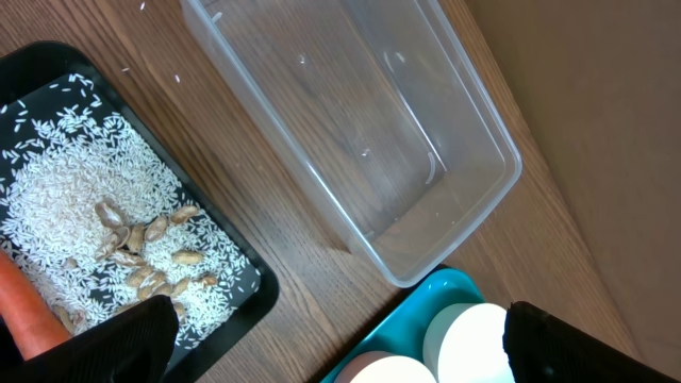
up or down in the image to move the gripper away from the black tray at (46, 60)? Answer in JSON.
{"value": "down"}
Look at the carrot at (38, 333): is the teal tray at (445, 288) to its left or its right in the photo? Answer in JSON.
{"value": "right"}
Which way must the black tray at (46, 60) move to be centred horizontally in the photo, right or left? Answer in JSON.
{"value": "right"}
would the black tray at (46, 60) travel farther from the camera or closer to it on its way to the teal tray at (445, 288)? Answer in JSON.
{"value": "farther"}
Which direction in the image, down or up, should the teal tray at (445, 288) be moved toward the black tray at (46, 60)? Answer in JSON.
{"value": "up"}
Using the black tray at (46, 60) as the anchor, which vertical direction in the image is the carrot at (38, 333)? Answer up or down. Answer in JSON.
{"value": "down"}
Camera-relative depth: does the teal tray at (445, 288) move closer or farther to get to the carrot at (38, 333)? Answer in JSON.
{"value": "closer"}
